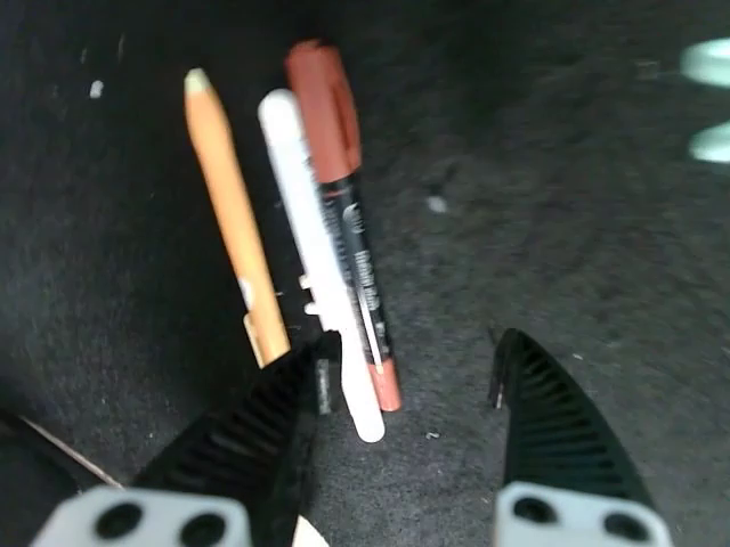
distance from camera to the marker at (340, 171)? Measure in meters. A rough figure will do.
About 0.18 meters.

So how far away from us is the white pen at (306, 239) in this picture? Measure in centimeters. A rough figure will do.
About 19 centimeters.

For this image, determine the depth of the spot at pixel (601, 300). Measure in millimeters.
About 207 millimeters.

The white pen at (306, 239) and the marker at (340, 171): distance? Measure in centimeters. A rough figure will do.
About 3 centimeters.

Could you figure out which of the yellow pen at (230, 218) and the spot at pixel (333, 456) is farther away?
The spot at pixel (333, 456).

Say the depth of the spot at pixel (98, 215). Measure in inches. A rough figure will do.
About 8 inches.

